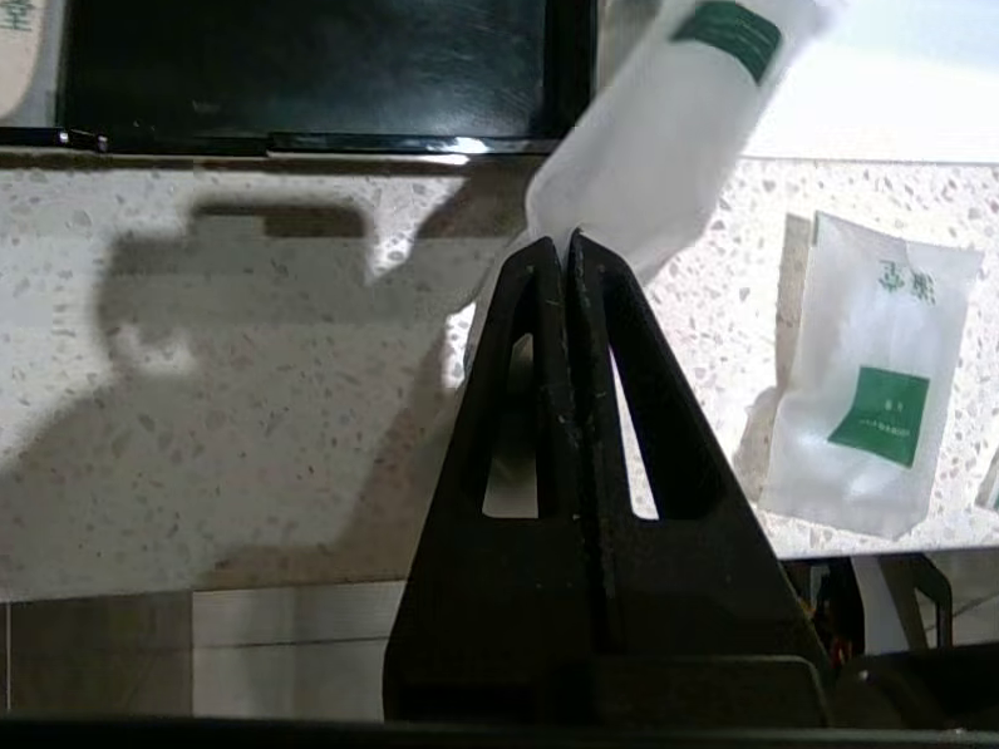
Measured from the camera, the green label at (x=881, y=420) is 24.8 cm away.
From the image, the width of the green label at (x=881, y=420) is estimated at 2.2 cm.
